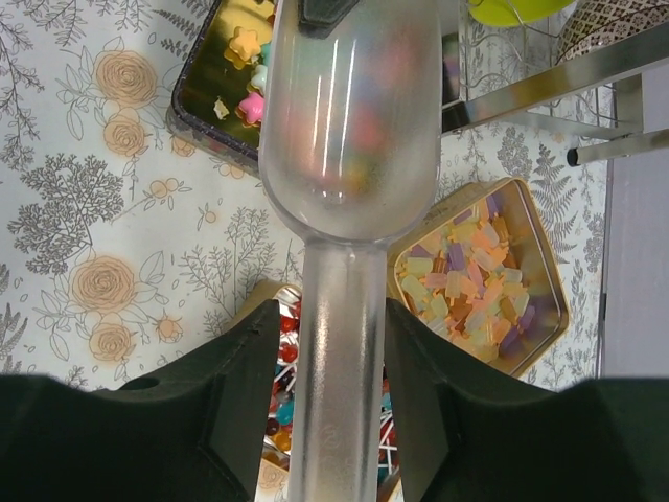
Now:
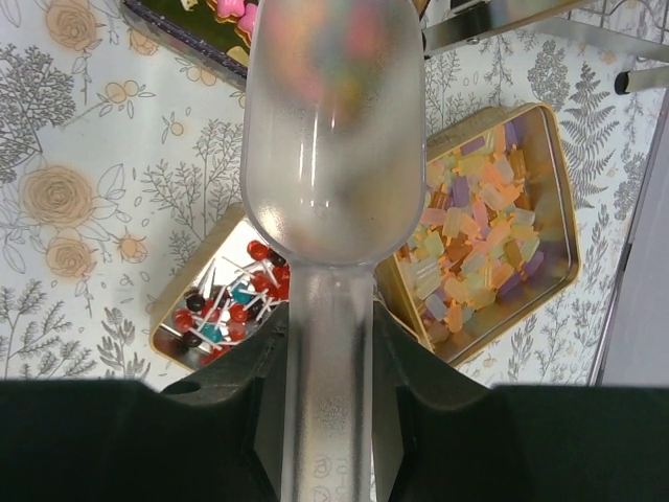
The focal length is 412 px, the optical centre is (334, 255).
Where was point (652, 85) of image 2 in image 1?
[597, 157]
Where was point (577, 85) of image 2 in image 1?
[538, 160]
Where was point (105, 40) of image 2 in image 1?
[151, 146]
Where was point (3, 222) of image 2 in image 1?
[52, 311]
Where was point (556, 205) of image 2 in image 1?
[539, 262]
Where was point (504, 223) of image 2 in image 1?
[496, 282]
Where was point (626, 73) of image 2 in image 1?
[575, 149]
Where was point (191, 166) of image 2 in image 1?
[223, 249]
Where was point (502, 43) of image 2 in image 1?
[473, 131]
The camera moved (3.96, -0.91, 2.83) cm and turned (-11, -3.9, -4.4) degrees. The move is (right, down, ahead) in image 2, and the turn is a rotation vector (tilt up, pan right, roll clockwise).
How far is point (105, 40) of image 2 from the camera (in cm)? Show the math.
In image 1: (151, 146)
Lens distortion: small
With the camera's turn undone = (151, 146) rotated by (11, 3.9, 4.4) degrees = (184, 46)
Disparity in x = 184 − 105 = 79 px
Pixels from centre = 184 − 334 = -150 px
Depth = (focal length × move right − pixels from centre × move ahead) / disparity = (412 × 3.96 − (-150) × 2.83) / 79 = (1631.52 − (-424.5)) / 79 = 2056.02 / 79 = 26.0 cm
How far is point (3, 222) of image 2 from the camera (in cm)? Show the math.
In image 1: (52, 311)
Lens distortion: small
With the camera's turn undone = (52, 311) rotated by (11, 3.9, 4.4) degrees = (92, 211)
Disparity in x = 92 − 3 = 89 px
Pixels from centre = 92 − 334 = -242 px
Depth = (focal length × move right − pixels from centre × move ahead) / disparity = (412 × 3.96 − (-242) × 2.83) / 89 = (1631.52 − (-684.86)) / 89 = 2316.38 / 89 = 26.0 cm
